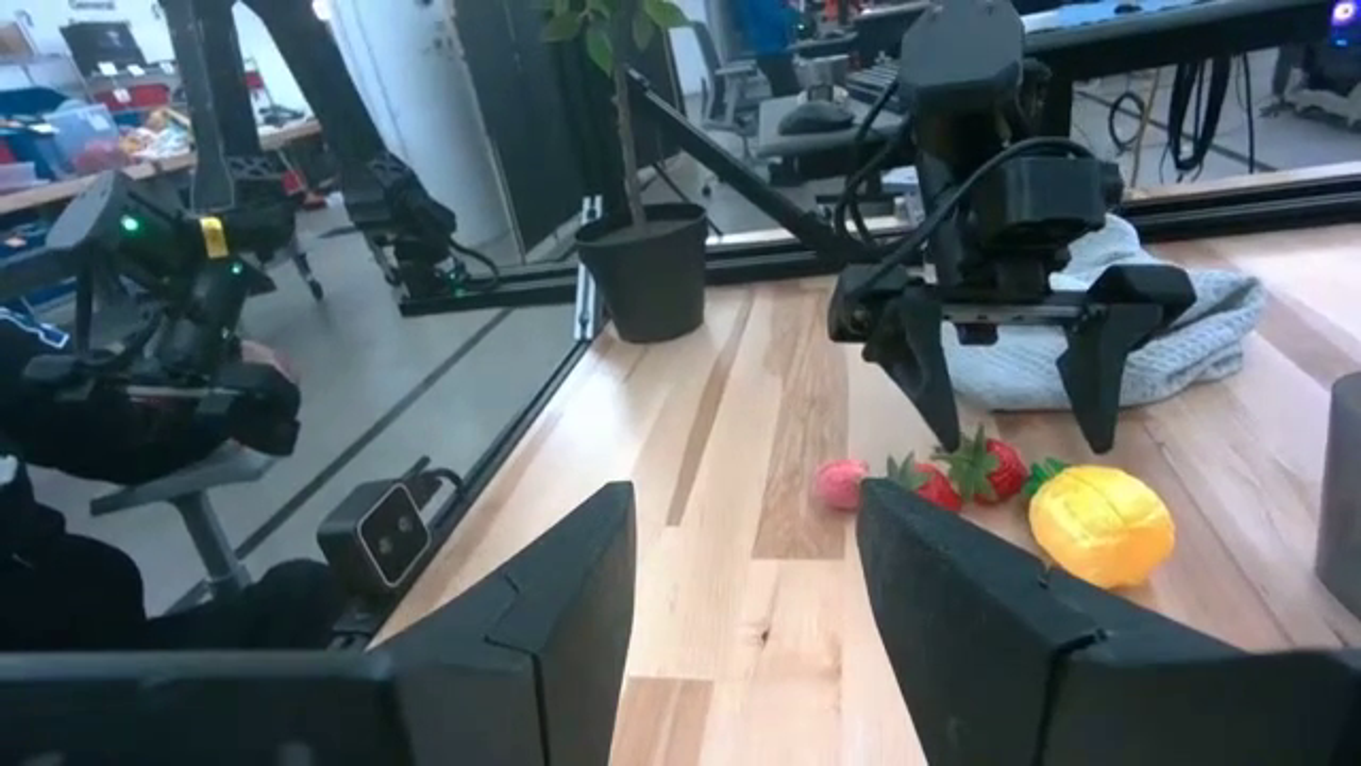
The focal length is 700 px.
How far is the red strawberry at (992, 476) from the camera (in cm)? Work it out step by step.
Actual size ≈ 3.6 cm
Edge pixels: (963, 438), (1008, 498)
Apparent size = √((1008 − 963)² + (498 − 438)²) = 75 px
Depth = focal length × actual size / apparent size = 700 × 3.6 / 75 = 33.6 cm
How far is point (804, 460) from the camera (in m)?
0.416
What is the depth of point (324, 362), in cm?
323.4
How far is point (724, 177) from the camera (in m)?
0.662
